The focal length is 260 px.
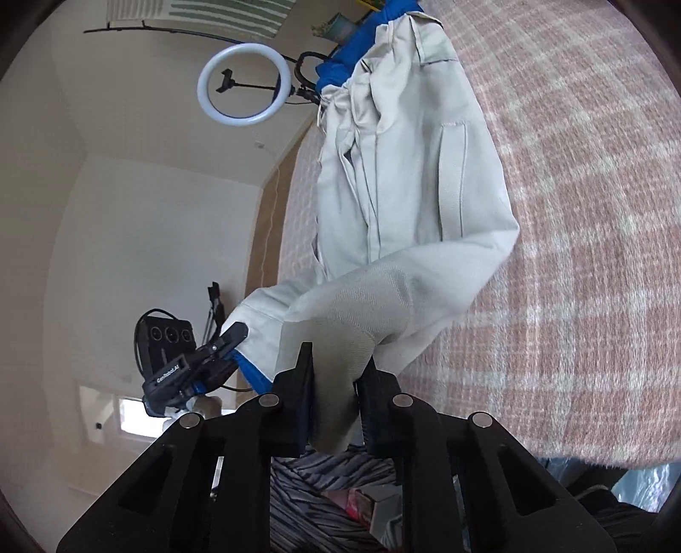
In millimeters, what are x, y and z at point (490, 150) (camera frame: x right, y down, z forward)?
(117, -102, 154)

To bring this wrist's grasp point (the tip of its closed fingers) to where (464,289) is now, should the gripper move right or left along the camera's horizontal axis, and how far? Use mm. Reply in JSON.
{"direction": "right", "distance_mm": 73}

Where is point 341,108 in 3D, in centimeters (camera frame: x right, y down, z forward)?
(0.7, -26.1, 32.4)

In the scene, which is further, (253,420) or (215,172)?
(215,172)

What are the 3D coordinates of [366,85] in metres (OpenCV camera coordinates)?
(0.040, -0.266, 0.273)

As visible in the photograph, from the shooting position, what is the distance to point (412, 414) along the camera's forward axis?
0.220 ft

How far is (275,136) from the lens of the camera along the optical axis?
1914 mm

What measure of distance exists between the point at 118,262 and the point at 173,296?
73.1 centimetres

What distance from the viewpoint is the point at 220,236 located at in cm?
246.1

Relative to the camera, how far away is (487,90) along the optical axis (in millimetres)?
151

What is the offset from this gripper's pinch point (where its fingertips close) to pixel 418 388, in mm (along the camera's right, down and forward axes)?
(63, 46, 59)

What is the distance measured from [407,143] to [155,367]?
1.220 ft

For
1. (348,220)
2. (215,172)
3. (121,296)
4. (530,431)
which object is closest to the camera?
(530,431)

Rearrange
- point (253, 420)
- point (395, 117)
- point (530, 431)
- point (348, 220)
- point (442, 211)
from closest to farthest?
1. point (253, 420)
2. point (530, 431)
3. point (442, 211)
4. point (395, 117)
5. point (348, 220)

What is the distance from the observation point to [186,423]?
6.0 cm

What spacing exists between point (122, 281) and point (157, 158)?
1.333m

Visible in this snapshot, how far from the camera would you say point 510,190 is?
141 millimetres

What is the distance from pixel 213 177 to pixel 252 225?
72.1 centimetres

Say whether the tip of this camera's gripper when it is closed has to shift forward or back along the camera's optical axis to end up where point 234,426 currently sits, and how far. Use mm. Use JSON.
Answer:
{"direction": "back", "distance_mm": 68}

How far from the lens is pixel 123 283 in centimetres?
195.7

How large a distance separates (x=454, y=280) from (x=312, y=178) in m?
0.481

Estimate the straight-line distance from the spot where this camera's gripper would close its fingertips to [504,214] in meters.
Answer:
0.140

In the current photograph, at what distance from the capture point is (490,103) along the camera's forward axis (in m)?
0.151

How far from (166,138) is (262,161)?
1.019 m

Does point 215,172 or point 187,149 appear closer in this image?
point 187,149

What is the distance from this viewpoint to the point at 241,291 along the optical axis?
8.261 ft

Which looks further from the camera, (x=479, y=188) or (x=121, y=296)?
(x=121, y=296)
